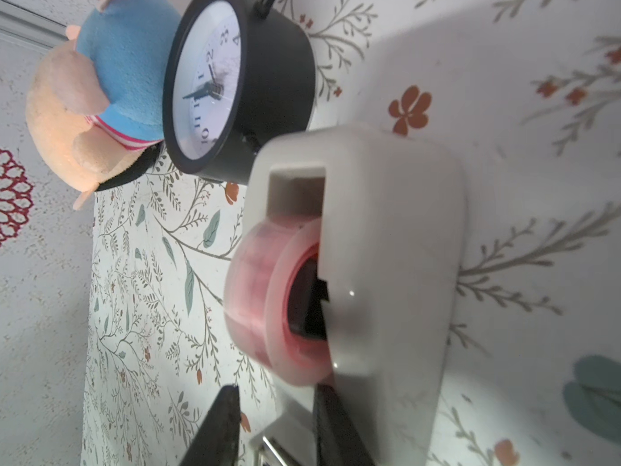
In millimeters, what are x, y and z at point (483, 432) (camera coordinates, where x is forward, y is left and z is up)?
(100, -53, -58)

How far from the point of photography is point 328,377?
9.1cm

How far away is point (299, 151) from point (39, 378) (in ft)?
2.185

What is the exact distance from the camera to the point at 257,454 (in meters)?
0.103

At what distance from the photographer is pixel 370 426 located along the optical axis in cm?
8.7

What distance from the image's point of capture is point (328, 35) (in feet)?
0.468

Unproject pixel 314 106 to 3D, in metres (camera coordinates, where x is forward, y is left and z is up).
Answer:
(0.147, -0.001, 0.058)

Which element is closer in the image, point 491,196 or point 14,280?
point 491,196

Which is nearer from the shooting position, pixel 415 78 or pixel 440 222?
pixel 440 222

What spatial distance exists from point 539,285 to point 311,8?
0.480 feet

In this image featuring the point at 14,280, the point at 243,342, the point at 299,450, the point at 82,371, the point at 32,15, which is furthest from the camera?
the point at 82,371

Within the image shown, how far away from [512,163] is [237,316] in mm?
91

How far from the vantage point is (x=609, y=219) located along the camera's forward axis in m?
0.084

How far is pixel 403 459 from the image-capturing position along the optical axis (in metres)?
0.097

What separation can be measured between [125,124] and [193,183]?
2.44 inches

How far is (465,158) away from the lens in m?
0.105

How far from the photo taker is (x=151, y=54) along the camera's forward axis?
0.163 meters

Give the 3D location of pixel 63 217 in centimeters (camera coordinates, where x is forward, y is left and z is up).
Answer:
(47.0, 42.8, 2.5)

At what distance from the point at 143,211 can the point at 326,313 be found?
0.936 ft

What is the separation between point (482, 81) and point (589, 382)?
0.276 feet

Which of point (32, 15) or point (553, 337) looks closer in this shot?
point (553, 337)

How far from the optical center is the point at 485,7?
0.335ft

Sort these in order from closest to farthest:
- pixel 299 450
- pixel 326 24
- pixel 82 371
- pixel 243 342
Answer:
pixel 243 342
pixel 299 450
pixel 326 24
pixel 82 371
